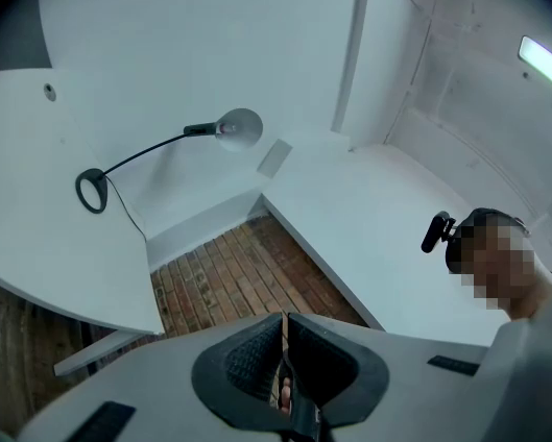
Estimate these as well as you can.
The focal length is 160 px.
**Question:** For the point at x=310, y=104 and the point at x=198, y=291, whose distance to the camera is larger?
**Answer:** The point at x=310, y=104, I'd say.

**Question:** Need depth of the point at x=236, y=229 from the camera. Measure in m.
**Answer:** Maybe 0.878 metres.

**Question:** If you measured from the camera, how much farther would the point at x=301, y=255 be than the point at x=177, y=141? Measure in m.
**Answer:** The point at x=301, y=255 is 0.194 metres farther back.

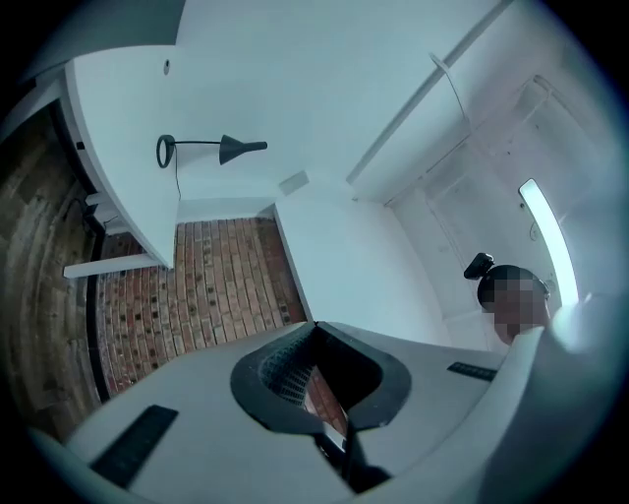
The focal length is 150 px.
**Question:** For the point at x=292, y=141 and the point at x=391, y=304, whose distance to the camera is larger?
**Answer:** The point at x=391, y=304, I'd say.

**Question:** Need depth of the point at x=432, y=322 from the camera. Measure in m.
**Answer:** Maybe 1.239 metres.

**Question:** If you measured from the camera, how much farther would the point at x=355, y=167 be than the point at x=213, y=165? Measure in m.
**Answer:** The point at x=355, y=167 is 0.459 metres farther back.

